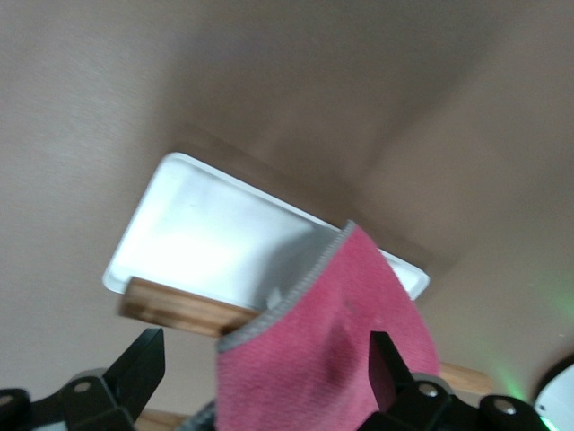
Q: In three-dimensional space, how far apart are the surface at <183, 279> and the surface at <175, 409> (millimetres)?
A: 155 mm
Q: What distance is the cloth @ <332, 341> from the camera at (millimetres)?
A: 158 mm
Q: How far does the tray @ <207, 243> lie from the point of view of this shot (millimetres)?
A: 237 mm
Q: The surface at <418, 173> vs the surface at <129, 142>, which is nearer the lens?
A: the surface at <129, 142>
